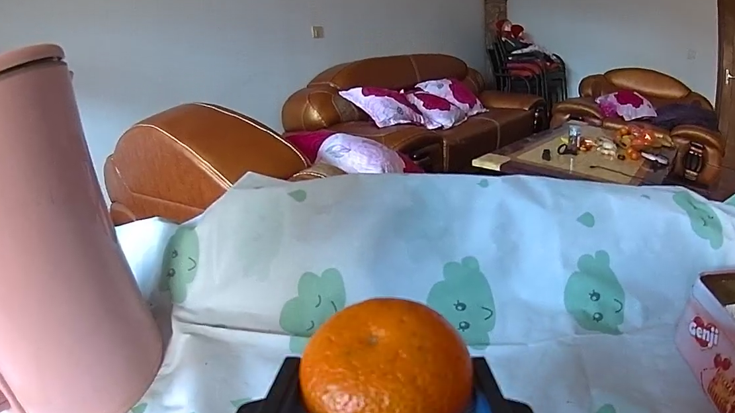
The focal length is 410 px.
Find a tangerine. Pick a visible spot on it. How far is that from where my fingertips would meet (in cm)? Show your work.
Where the fingertips would meet: at (382, 371), depth ≈ 13.1 cm
Tangerine: at (386, 372), depth ≈ 9.3 cm
Forward = object depth − fingertip depth = 9.3 − 13.1 = -3.8 cm
Right of the fingertips ≈ 0.1 cm
Down from the fingertips ≈ -1.0 cm
Distance = √(forward² + right² + down²) = √((-3.8)² + 0.1² + (-1.0)²) = 3.9 cm
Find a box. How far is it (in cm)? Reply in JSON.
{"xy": [713, 355], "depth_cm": 17.0}
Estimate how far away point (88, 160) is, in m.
0.191
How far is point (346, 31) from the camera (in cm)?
262.1
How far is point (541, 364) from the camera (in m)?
0.213
